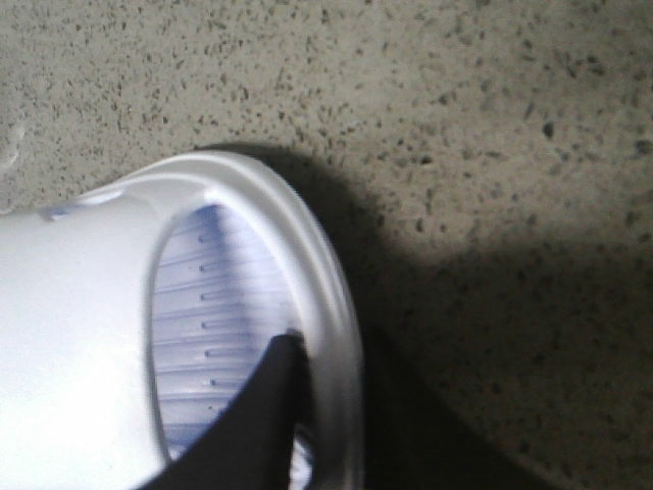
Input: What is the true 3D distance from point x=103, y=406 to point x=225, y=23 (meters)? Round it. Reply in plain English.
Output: I get 0.11 m.
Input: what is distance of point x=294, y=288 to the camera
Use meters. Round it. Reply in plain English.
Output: Close to 0.11 m.
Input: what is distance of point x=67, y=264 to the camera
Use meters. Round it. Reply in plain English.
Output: 0.14 m from the camera.
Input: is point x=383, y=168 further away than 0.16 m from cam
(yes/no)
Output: no
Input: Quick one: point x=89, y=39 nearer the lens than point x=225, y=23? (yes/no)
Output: no
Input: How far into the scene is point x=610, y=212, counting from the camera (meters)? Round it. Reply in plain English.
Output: Roughly 0.09 m.
